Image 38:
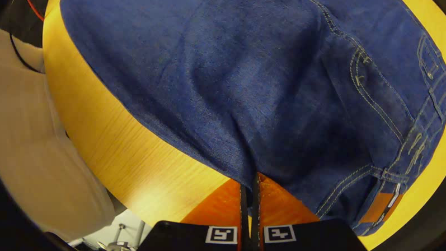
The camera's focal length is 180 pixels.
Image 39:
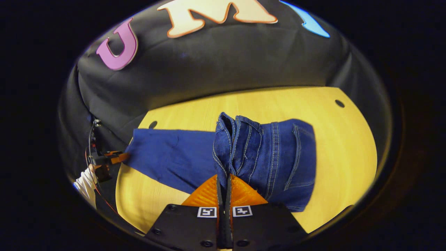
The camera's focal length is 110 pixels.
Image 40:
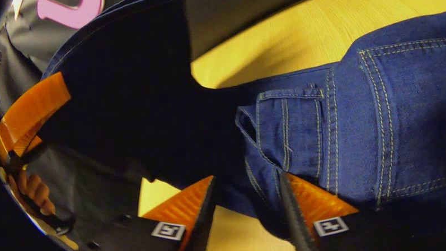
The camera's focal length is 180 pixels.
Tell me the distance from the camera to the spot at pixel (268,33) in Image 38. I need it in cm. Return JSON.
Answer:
{"result_cm": 11.9}
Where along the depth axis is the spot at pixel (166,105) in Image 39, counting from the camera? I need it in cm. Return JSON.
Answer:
{"result_cm": 40.7}
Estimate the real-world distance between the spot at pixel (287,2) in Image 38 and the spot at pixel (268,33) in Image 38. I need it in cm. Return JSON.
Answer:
{"result_cm": 4.2}
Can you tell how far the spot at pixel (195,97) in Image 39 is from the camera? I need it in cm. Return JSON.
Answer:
{"result_cm": 38.2}
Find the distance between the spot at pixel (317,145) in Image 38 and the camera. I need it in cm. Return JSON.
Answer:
{"result_cm": 12.2}
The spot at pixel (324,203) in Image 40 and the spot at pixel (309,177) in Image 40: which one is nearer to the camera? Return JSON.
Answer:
{"result": "spot at pixel (324,203) in Image 40"}
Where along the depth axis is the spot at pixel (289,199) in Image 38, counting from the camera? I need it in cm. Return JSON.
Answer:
{"result_cm": 9.6}
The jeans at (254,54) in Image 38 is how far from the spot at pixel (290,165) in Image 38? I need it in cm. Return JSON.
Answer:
{"result_cm": 10.0}
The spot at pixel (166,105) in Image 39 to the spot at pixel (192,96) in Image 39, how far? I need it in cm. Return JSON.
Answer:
{"result_cm": 13.0}
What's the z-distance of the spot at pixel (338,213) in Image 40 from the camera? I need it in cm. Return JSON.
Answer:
{"result_cm": 6.4}
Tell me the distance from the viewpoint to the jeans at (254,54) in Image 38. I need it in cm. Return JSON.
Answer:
{"result_cm": 12.4}
